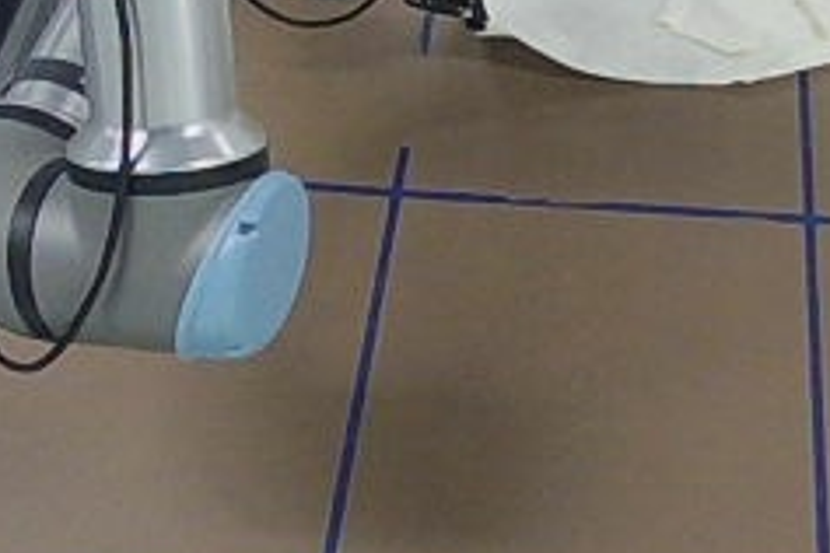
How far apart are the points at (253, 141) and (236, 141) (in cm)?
1.4
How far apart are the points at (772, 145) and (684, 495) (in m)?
0.39
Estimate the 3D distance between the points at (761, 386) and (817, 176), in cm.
24.6
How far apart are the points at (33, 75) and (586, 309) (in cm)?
52.0
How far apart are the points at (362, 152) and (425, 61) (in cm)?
13.4
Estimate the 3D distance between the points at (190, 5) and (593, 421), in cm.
54.1
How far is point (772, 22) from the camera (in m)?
1.38
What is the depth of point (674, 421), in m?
1.11
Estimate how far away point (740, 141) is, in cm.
129.6
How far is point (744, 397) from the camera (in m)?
1.13
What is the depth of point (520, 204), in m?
1.25
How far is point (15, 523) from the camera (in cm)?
105.9
